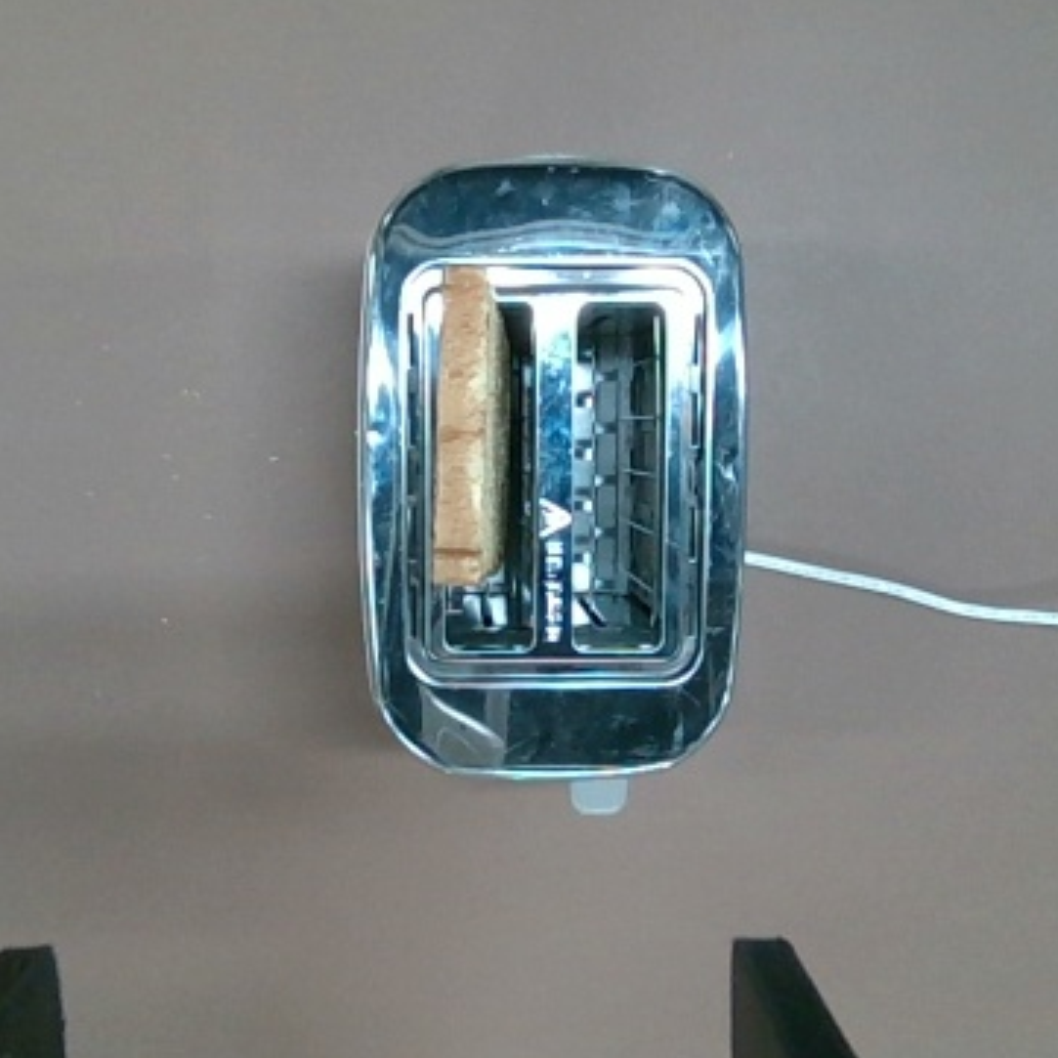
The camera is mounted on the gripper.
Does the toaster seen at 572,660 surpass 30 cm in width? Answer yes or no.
No.
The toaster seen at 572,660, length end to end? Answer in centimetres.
24.8
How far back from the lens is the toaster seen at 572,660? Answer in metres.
0.464
